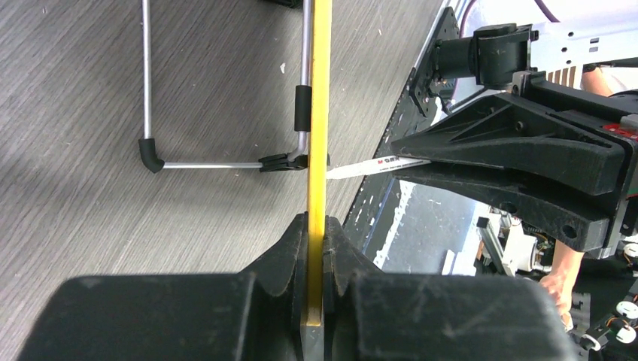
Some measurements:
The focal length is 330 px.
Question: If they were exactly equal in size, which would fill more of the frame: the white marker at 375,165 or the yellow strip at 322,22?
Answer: the yellow strip

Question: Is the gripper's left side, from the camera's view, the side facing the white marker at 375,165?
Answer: no

